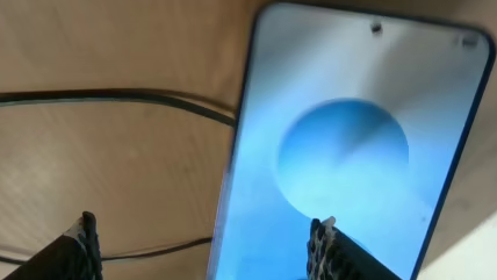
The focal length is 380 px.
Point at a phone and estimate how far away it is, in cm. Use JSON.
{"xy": [365, 79], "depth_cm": 11.4}
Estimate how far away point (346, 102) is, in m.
0.117
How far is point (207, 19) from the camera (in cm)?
16.1
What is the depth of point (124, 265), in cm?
38.6
